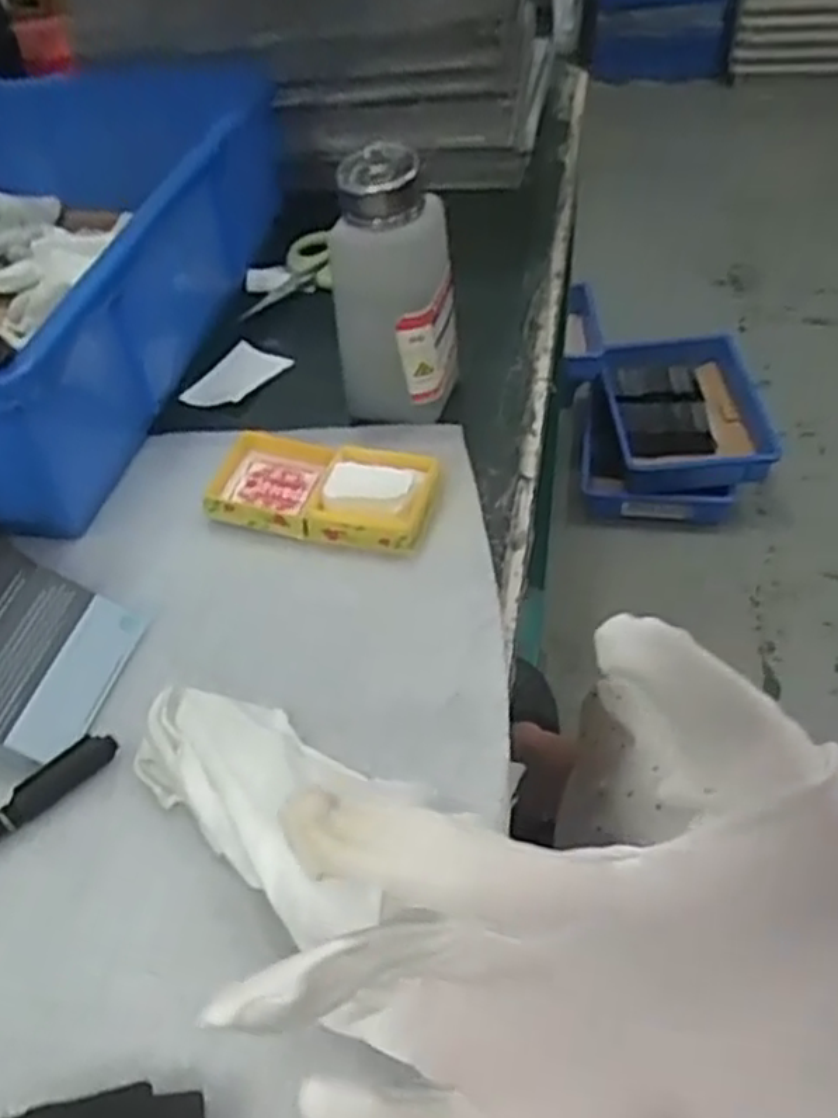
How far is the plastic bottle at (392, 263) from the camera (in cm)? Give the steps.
Endpoints: (380, 140), (403, 423)
Physical size: about 14.5 cm
Apparent size = sqrt((403 - 380)^2 + (423 - 140)^2) = 284 px
Focal length: about 920 px
Distance = focal length * physical size / apparent size = 920 * 14.5 / 284 = 47.0 cm
